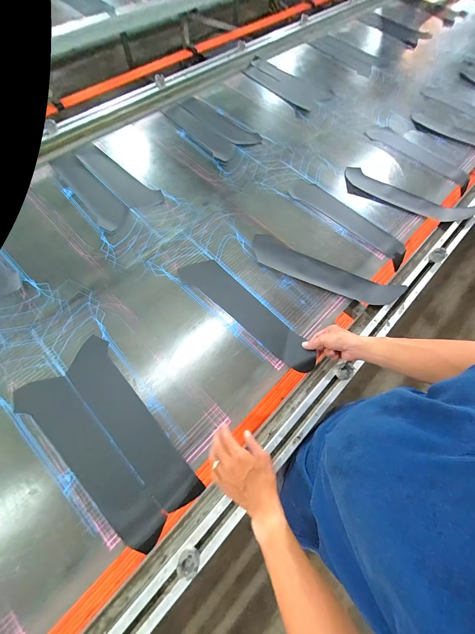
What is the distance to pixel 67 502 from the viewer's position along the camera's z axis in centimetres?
53.3

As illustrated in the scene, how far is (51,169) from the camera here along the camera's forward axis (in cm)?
91.5

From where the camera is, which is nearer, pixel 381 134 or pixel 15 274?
pixel 15 274

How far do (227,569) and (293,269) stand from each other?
4.277 ft

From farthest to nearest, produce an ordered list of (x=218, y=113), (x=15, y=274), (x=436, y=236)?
(x=218, y=113)
(x=436, y=236)
(x=15, y=274)

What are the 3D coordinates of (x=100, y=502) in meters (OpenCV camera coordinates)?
(-0.281, 0.380, 0.527)

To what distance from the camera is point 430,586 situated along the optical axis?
0.172 meters

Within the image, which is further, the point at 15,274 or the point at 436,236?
the point at 436,236

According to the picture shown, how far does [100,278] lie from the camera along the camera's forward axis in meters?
0.743

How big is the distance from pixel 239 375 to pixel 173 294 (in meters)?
0.296

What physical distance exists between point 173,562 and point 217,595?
960mm

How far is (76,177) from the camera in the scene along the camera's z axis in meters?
0.912

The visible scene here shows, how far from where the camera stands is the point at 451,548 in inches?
6.90

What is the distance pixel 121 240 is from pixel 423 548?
0.901m

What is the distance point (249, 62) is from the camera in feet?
5.170

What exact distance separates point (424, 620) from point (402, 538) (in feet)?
0.154

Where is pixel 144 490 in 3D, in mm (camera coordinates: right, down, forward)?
(-197, 367, 543)

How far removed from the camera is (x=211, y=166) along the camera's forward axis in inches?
40.06

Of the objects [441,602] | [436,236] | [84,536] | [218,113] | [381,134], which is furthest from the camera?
[218,113]

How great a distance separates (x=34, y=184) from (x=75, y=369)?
27.16 inches

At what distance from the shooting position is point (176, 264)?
77.7 cm

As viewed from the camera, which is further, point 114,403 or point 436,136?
point 436,136

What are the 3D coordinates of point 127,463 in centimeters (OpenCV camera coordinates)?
(-23.9, 32.0, 56.1)
